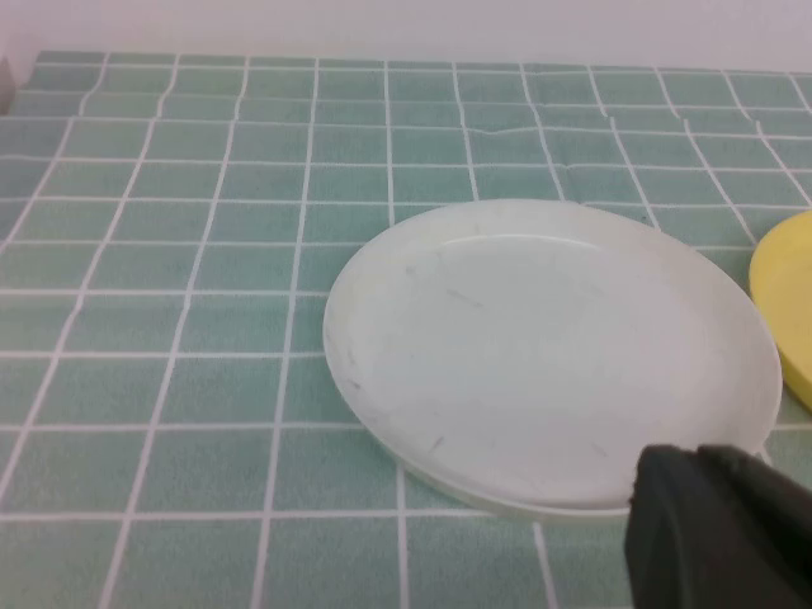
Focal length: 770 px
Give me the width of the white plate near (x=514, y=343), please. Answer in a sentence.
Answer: It's about 193 millimetres across.
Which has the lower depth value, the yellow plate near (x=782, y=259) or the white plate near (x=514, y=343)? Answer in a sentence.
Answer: That would be the white plate.
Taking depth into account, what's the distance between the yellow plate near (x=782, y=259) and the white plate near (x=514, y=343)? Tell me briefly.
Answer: Straight line: 165 millimetres.
